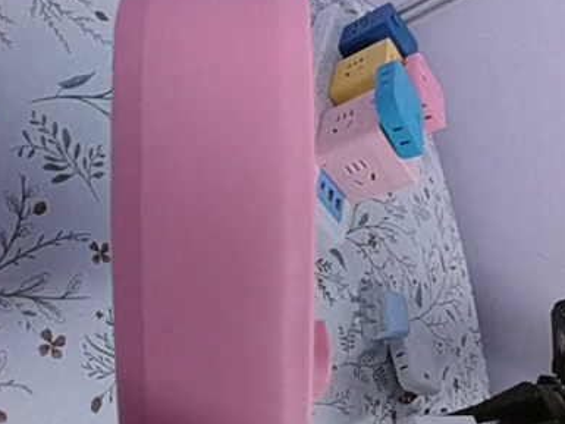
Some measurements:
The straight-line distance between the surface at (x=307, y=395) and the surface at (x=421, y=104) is 34 centimetres.
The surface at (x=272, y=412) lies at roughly 7 centimetres from the camera.
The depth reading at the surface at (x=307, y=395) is 7 centimetres.
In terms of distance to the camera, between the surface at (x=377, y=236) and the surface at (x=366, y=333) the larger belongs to the surface at (x=377, y=236).
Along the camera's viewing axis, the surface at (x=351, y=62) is 43 centimetres out.
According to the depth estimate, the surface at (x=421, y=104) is 37 centimetres from the camera.
